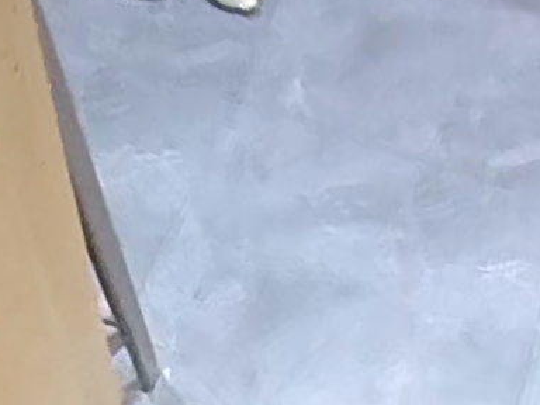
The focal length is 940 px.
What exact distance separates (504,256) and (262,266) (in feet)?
1.279

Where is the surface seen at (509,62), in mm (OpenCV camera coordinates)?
(438, -255, 1730)

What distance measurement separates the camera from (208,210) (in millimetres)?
1507

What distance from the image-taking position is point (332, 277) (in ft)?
4.828

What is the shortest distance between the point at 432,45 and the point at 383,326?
1.953 feet

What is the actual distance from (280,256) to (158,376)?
0.888 feet

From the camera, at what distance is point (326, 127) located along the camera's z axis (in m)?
1.633

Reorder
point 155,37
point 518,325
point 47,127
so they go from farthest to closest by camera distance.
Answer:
point 155,37, point 518,325, point 47,127

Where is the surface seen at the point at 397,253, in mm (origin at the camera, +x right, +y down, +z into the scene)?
(204, 82, 1508)

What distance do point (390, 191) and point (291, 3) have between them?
1.456 ft

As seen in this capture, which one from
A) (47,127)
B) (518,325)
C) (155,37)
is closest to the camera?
(47,127)

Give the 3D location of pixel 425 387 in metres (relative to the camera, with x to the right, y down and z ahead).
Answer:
(0.229, 0.273, 1.384)

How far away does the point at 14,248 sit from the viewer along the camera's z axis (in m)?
0.593

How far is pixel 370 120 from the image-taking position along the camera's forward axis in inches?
65.44

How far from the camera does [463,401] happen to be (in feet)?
4.507

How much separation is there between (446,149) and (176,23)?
0.532m

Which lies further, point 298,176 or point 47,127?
point 298,176

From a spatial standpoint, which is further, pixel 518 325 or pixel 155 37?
pixel 155 37

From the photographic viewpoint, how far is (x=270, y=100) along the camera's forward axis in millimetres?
1657

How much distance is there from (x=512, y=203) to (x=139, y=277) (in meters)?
0.627

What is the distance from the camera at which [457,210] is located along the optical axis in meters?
1.552

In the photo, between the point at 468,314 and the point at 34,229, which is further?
the point at 468,314

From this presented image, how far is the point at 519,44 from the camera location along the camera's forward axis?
1747 mm
